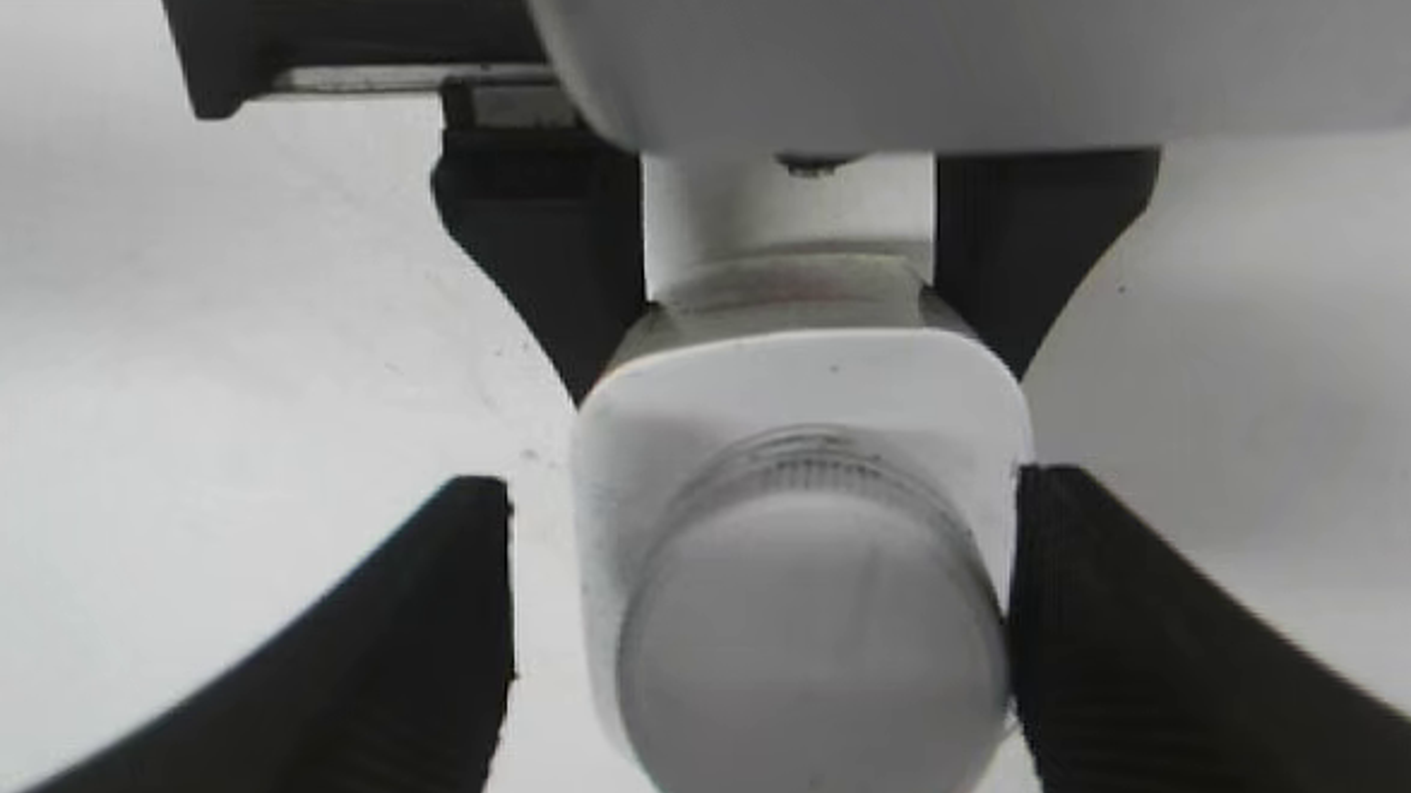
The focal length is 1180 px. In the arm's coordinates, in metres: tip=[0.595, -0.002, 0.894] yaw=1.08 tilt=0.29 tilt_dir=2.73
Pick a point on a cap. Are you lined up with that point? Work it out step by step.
Cap: pixel (813, 674)
Going straight down, the gripper lands at: (763, 559)
Offset right in the image ≈ 0.004 m
Offset up in the image ≈ -0.008 m
Image right, in the arm's axes = (cos(yaw), sin(yaw)) = (cos(1.08), sin(1.08)) = (0.471, 0.882)
Image up, in the arm's axes = (-sin(yaw), cos(yaw)) = (-0.882, 0.471)
Move = offset right · image right + offset up · image up = 0.004 · (0.471, 0.882) + (-0.008) · (-0.882, 0.471) = (0.009, 0.000) m
Target = tip + move = (0.595, -0.002) + (0.009, 0.000) = (0.604, -0.002) m
Length of the move = √(0.009² + 0.000²) = 0.009 m
Lined up (within 0.02 m)? 0.009 < 0.02, so yes
